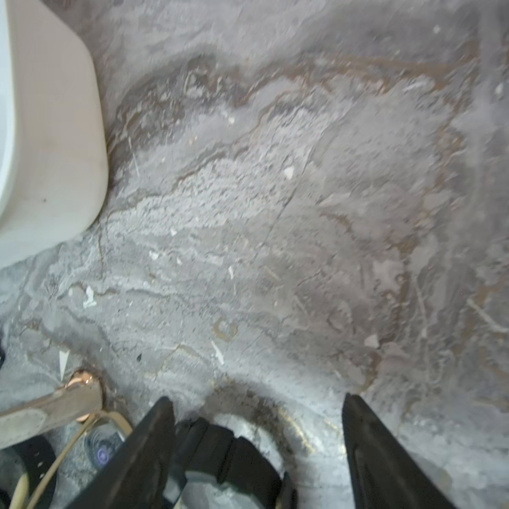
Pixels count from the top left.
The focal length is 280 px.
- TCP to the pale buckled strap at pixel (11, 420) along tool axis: 0.032 m
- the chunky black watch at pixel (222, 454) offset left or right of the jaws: 0.019 m left
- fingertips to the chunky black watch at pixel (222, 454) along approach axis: 0.017 m
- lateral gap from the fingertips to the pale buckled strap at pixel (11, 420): 0.131 m left
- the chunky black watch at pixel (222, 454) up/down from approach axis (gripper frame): 0.051 m down
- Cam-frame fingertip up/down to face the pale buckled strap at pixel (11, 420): Down
